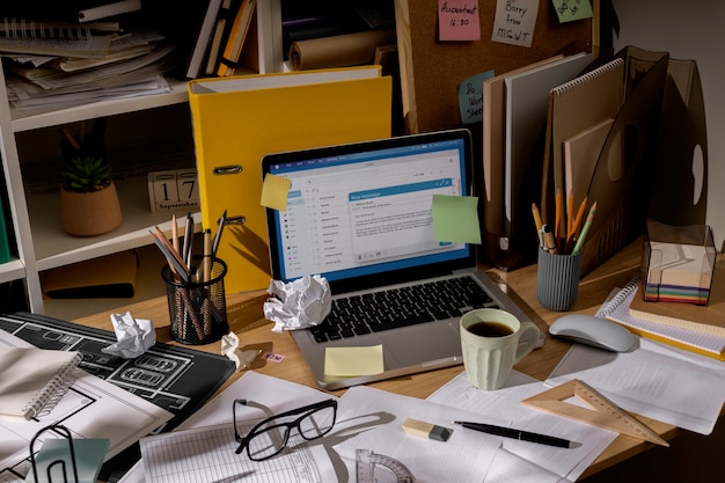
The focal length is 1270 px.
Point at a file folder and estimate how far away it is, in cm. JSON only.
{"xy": [266, 131], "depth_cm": 181.7}
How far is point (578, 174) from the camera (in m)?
1.832
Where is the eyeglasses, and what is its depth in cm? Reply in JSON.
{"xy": [283, 426], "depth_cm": 156.9}
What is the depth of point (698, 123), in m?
1.943
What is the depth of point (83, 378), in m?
1.658
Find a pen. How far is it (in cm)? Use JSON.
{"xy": [515, 433], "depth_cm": 154.5}
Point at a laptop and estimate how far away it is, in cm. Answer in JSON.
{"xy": [380, 249], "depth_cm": 183.9}
